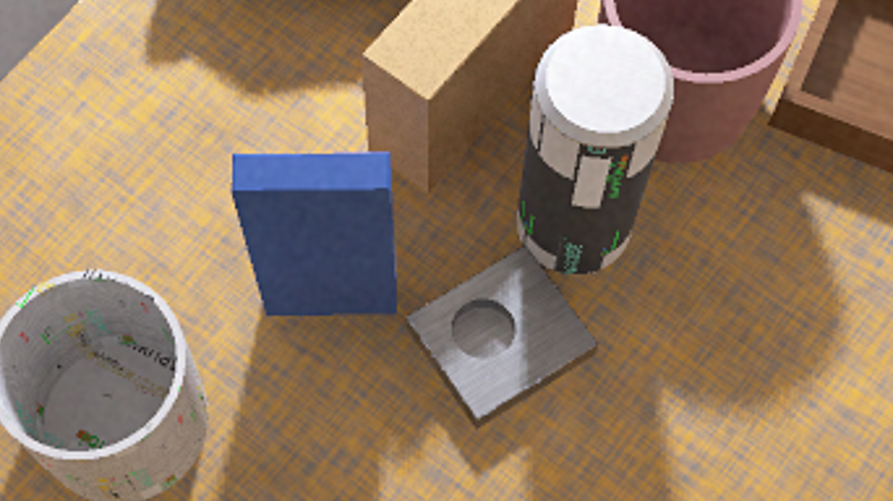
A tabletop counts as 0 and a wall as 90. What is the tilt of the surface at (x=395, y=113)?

Approximately 90 degrees

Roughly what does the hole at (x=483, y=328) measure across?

Approximately 2.9 centimeters

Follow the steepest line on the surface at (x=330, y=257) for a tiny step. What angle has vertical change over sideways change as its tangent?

Approximately 90 degrees

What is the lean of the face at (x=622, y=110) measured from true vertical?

Approximately 90 degrees

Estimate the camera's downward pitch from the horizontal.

Approximately 67 degrees

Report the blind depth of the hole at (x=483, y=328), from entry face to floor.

Approximately 1.1 centimeters

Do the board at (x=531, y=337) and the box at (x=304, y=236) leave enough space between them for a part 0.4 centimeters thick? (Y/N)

Y

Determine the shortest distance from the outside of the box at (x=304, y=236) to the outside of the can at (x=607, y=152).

Approximately 6.0 centimeters

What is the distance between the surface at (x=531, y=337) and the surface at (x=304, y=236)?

Approximately 12.2 centimeters

